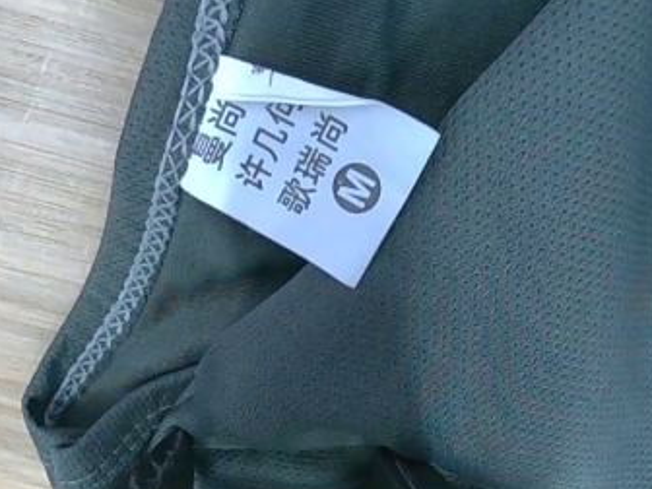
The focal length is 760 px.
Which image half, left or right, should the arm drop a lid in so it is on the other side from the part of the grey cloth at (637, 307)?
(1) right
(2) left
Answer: 2
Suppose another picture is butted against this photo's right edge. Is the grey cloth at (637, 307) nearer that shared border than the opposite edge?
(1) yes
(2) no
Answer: 1
